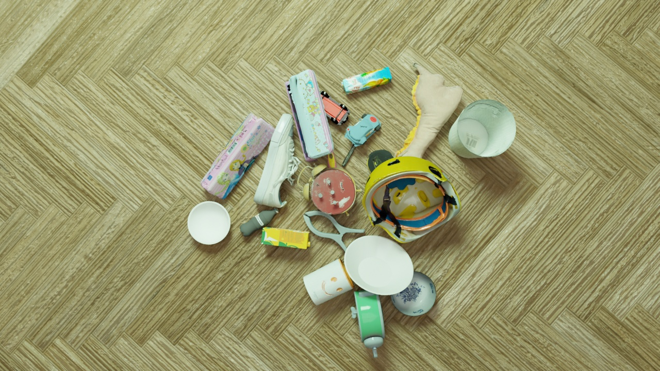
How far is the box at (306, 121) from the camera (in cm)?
118.3
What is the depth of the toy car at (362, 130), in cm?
120.7
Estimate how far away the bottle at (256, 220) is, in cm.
122.5
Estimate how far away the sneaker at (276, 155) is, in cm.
120.9
